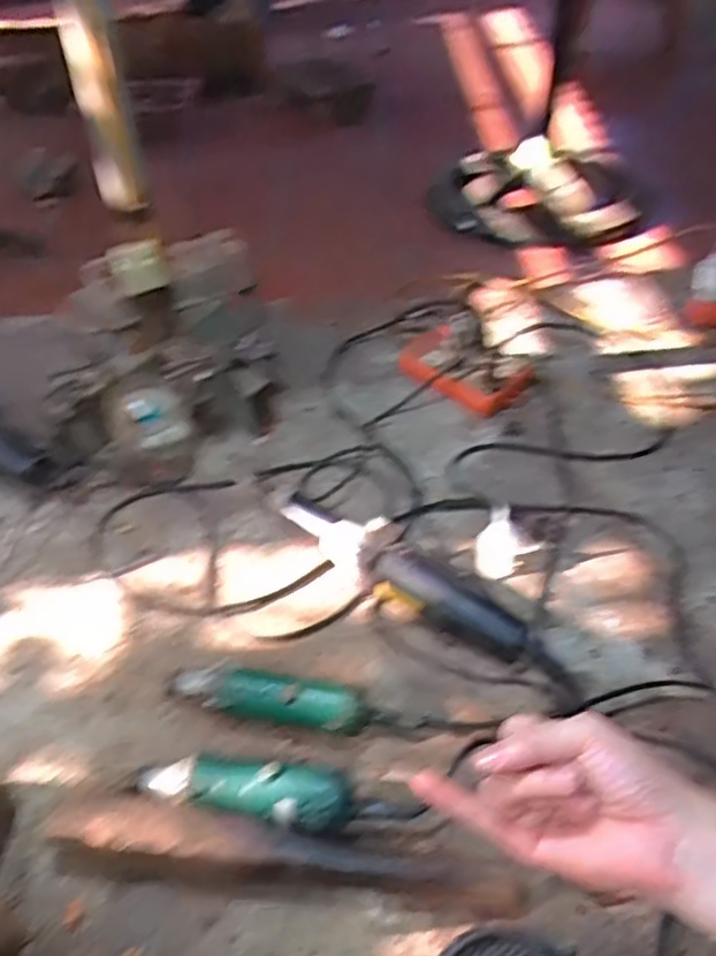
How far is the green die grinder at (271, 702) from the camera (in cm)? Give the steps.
Edges: (171, 681), (373, 714)
Actual size ≈ 19.8 cm
Size in the image = √((373 − 171)² + (714 − 681)²) = 205 px
Focal length ≈ 750 px
Depth = focal length × actual size / size in the image = 750 × 19.8 / 205 = 72.4 cm
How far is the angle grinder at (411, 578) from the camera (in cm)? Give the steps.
Edges: (296, 493), (526, 662)
Actual size ≈ 31.7 cm
Size in the image = √((526 − 296)² + (662 − 493)²) = 285 px
Depth = focal length × actual size / size in the image = 750 × 31.7 / 285 = 83.4 cm
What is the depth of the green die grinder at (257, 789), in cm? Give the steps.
Edges: (141, 773), (353, 813)
Actual size ≈ 19.3 cm
Size in the image = √((353 − 141)² + (813 − 773)²) = 216 px
Depth = focal length × actual size / size in the image = 750 × 19.3 / 216 = 67.0 cm
